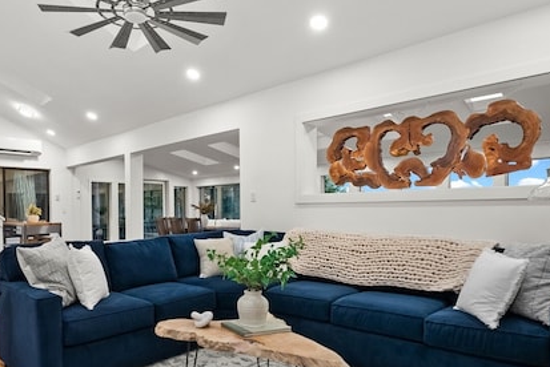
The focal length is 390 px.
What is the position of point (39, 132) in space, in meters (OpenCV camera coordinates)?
(-4.78, -1.05, 7.44)

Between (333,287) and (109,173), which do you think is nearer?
(333,287)

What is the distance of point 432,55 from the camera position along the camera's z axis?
369 centimetres

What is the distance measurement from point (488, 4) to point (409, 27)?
21.7 inches

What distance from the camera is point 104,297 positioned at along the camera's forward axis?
269 cm

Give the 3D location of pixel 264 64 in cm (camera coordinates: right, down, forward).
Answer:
(-15, -128, 440)

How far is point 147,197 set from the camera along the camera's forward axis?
10.3m

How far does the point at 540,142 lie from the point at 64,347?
6.78 m

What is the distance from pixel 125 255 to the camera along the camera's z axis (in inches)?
130

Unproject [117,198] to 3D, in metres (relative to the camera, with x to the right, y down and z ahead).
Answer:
(-3.69, 0.36, 8.72)

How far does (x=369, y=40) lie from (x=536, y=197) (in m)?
1.87

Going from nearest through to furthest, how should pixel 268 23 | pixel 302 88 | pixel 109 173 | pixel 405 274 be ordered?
pixel 405 274 → pixel 268 23 → pixel 302 88 → pixel 109 173

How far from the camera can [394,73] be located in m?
3.88

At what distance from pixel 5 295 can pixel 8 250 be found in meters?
0.34

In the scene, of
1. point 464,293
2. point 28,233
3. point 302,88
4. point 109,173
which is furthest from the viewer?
point 109,173

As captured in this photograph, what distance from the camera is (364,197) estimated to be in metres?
3.97

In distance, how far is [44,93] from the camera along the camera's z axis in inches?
230

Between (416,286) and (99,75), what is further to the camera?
(99,75)

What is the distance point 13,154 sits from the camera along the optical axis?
7021mm

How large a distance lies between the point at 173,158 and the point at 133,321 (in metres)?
7.06

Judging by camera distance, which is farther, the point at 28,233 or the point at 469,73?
the point at 28,233

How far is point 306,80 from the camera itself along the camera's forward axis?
176 inches

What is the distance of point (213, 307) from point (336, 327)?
41.1 inches
